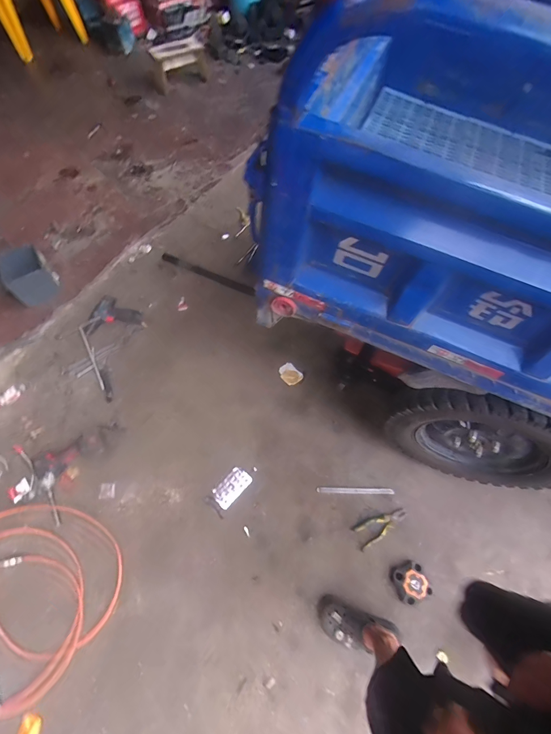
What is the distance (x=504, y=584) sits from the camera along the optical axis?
1.078 m

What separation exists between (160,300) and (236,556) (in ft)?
3.460

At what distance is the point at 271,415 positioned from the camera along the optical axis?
1.206 meters

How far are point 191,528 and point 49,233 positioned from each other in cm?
148.1

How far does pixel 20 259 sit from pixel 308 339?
1185 millimetres

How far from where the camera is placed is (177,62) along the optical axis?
200.9 centimetres

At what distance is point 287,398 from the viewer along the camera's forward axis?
1.361 meters

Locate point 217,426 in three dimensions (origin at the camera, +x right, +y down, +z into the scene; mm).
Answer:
(-218, 222, 1240)

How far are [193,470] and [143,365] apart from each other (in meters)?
0.476

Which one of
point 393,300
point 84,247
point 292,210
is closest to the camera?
point 292,210

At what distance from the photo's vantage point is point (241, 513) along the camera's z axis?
1146mm

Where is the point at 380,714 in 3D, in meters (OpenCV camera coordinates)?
(0.192, 0.640, 0.609)

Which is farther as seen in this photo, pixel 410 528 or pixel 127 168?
pixel 127 168

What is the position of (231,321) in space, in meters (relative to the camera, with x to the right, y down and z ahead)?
(-0.182, -0.187, 1.370)

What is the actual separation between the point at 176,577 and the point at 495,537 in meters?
1.082

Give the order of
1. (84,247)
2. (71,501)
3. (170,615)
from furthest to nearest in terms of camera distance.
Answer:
(84,247), (71,501), (170,615)

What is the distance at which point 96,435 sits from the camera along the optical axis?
1.179m

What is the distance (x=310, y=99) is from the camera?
1.528 ft

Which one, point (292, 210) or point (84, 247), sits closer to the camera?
point (292, 210)

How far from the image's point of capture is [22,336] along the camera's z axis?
130.8 centimetres

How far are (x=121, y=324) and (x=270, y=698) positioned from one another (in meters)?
1.346

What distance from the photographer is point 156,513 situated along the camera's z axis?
115.3cm

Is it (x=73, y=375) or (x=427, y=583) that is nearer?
(x=427, y=583)
